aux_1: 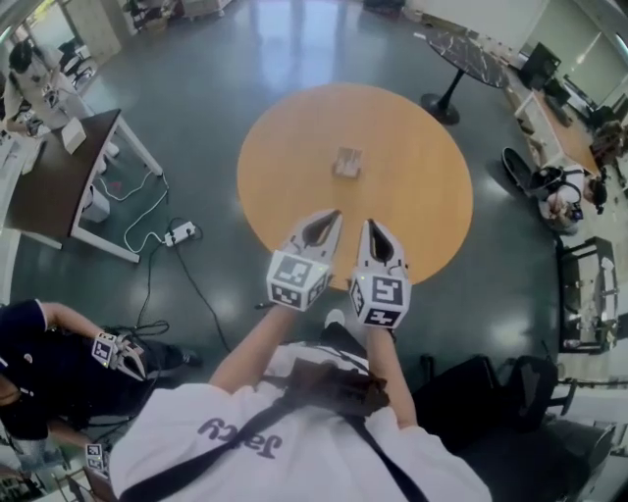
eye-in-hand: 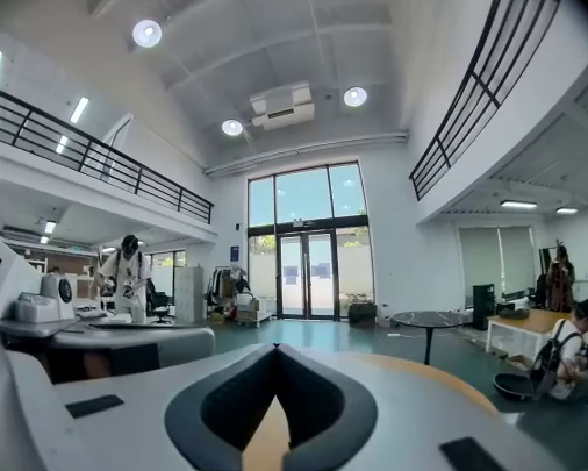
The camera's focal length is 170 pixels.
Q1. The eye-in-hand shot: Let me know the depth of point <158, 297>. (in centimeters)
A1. About 428 cm.

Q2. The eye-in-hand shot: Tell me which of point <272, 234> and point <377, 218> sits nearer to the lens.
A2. Point <377, 218>.

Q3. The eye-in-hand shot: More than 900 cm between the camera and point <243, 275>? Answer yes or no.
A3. No.

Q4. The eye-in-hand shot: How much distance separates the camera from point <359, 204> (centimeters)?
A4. About 460 cm.

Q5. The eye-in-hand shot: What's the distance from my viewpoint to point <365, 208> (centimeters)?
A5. About 452 cm.

